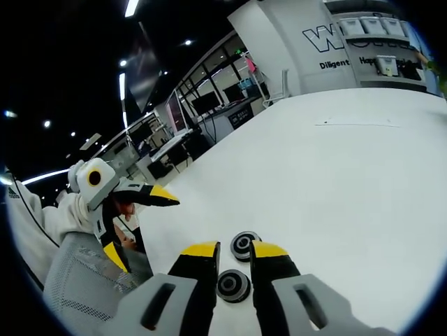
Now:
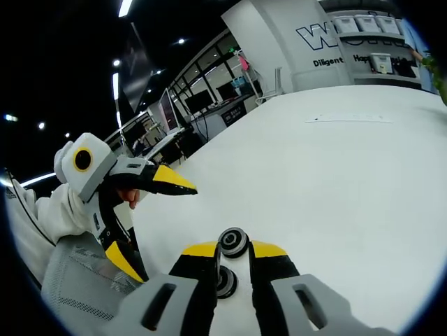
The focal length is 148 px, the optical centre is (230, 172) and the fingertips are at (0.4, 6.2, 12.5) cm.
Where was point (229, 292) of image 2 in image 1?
[243, 296]
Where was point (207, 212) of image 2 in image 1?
[212, 213]
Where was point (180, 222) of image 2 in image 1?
[187, 224]
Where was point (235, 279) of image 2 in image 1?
[248, 283]
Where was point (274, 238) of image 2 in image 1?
[279, 239]
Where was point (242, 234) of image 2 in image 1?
[256, 237]
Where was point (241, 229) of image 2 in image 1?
[255, 233]
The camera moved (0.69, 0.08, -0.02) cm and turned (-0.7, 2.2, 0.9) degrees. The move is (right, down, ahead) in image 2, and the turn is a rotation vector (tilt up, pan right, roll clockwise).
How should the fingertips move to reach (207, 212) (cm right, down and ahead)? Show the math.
Same point in image 1: (212, 213)
Lens distortion: small
Corrected for the turn = (212, 213) rotated by (0.7, -2.2, -0.9) degrees = (207, 212)
Disparity in x = 207 - 207 = 0 px, too small to triangulate
Depth ~ 28.5 cm
Right of the camera ~ -4.6 cm
Down from the camera ~ 8.0 cm
Offset = (right, down, depth) - fingertips = (-4.6, 8.0, 28.5) - (0.4, 6.2, 12.5) = (-5.0, 1.8, 16.0) cm
If I closed now, would that point be between the fingertips? no
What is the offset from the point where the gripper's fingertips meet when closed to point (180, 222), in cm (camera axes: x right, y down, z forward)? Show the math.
Same point in image 1: (187, 224)
Lens distortion: small
Corrected for the turn = (187, 224) rotated by (0.7, -2.2, -0.9) degrees = (182, 223)
Disparity in x = 182 - 180 = 2 px, too small to triangulate
Depth ~ 29.3 cm
Right of the camera ~ -10.7 cm
Down from the camera ~ 10.9 cm
Offset = (right, down, depth) - fingertips = (-10.7, 10.9, 29.3) - (0.4, 6.2, 12.5) = (-11.1, 4.7, 16.8) cm
If I closed now, would that point be between the fingertips? no
